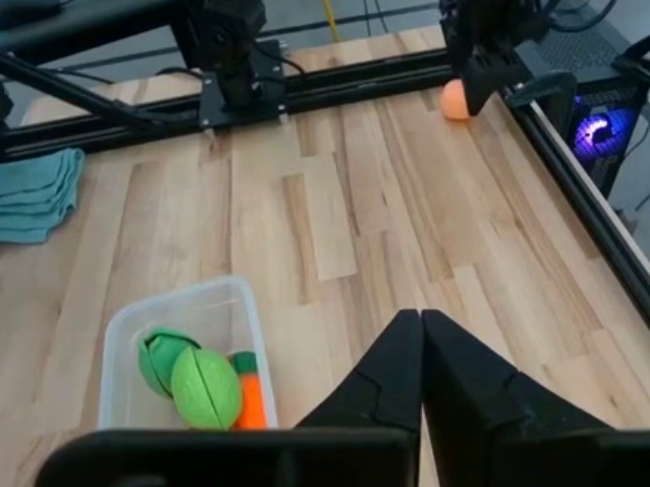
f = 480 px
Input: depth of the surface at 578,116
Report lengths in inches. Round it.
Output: ~40 inches
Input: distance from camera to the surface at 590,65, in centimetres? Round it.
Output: ~98 centimetres
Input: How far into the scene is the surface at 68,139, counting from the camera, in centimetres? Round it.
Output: ~73 centimetres
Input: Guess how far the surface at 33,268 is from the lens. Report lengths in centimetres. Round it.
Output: ~59 centimetres
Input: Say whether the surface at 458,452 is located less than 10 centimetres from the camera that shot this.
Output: Yes
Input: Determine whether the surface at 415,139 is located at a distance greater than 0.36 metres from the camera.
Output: Yes
